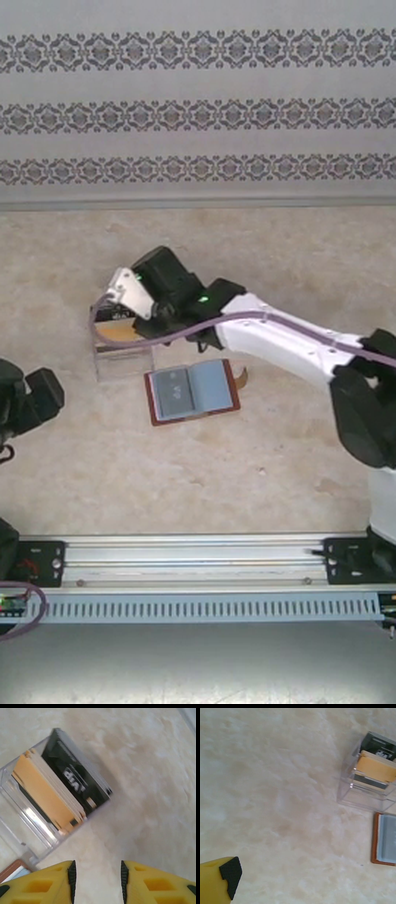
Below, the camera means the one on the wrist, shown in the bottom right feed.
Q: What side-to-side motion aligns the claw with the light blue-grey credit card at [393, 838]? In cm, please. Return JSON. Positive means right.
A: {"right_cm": 15.5}
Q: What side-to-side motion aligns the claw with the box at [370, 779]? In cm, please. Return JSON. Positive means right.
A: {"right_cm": 9.8}
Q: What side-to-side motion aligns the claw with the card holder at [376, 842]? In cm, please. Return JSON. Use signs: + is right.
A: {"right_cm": 11.5}
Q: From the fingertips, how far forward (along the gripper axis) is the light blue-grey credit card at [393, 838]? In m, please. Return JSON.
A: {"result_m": 0.202}
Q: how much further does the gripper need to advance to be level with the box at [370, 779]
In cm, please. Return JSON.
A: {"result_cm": 23.4}
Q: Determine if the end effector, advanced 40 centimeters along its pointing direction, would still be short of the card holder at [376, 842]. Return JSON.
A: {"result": false}
